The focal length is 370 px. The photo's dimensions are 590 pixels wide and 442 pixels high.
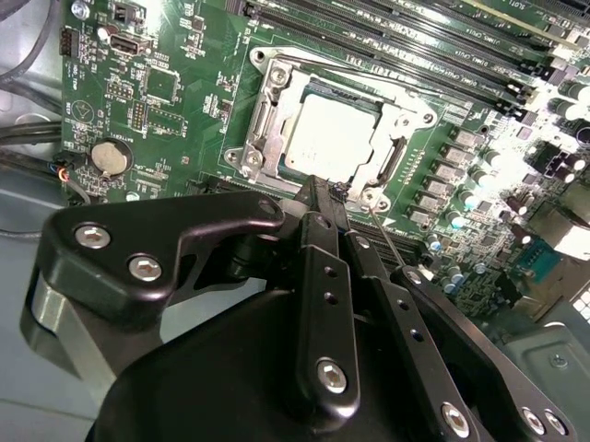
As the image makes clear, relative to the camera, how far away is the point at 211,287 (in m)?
0.100

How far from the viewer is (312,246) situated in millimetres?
101

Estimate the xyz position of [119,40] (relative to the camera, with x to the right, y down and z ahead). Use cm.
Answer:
(-8.2, -8.4, 16.9)

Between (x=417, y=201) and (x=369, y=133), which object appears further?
(x=417, y=201)

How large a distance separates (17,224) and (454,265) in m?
0.266

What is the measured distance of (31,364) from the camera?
0.142 m

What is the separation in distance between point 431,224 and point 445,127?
61 millimetres

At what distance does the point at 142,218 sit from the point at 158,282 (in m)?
0.020

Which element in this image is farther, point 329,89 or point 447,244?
point 447,244

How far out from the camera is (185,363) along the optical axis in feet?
0.207

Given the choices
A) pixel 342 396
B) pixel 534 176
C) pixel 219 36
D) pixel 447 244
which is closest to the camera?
pixel 342 396

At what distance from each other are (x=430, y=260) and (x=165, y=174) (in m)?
0.168

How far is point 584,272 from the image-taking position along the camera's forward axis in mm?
206

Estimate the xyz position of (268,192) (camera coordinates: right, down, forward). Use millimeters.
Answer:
(-15, -16, 220)

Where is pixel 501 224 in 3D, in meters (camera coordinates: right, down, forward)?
(0.129, 0.003, 0.225)

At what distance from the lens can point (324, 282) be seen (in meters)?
0.088

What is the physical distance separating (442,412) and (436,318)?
4.2 cm

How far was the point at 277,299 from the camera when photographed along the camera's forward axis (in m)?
0.087

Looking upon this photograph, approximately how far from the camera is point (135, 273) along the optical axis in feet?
0.225

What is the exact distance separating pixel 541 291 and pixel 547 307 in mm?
10

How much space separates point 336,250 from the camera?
4.27 inches

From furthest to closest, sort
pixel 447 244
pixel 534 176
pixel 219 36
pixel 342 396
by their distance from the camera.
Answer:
pixel 447 244, pixel 534 176, pixel 219 36, pixel 342 396

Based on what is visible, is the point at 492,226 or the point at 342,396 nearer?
the point at 342,396
